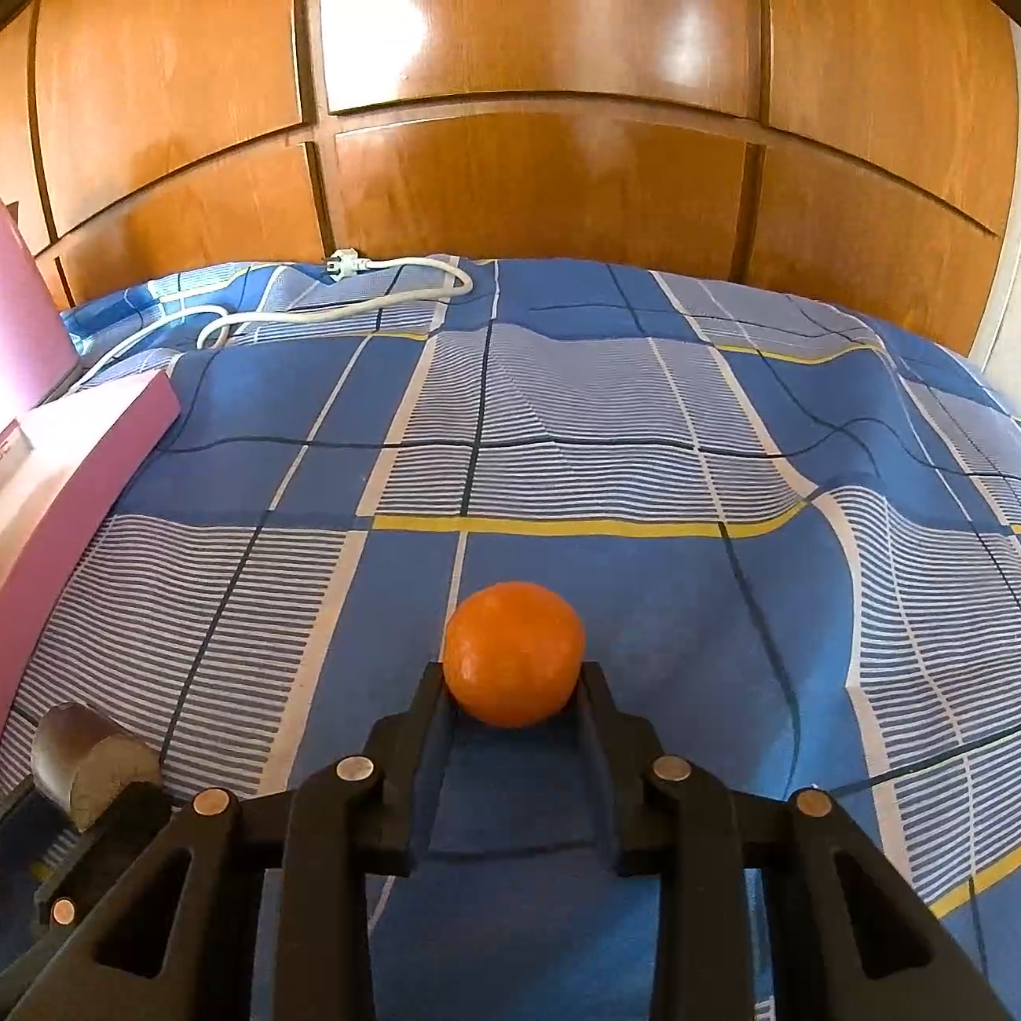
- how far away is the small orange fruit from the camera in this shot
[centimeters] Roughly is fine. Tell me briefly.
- The distance from the camera to the small orange fruit is 10 cm.
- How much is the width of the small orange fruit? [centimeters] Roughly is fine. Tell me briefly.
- The small orange fruit measures 3 cm across.
